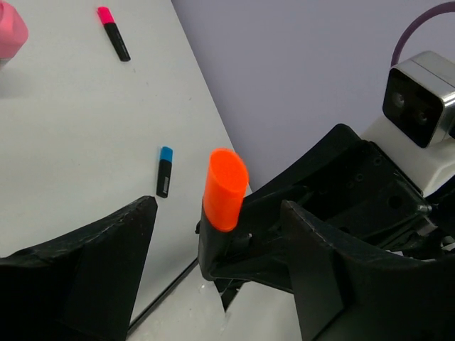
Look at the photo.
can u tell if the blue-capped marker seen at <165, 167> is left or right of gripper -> left
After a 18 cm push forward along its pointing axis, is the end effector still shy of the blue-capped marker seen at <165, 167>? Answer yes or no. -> yes
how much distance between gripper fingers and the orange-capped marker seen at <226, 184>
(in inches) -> ~1.1 in
